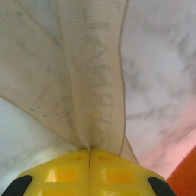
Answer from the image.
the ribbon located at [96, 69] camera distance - 67 millimetres
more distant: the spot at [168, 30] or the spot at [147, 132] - the spot at [147, 132]
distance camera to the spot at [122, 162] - 74 millimetres
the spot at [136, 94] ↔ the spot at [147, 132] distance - 27 millimetres
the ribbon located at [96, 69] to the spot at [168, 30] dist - 29 millimetres
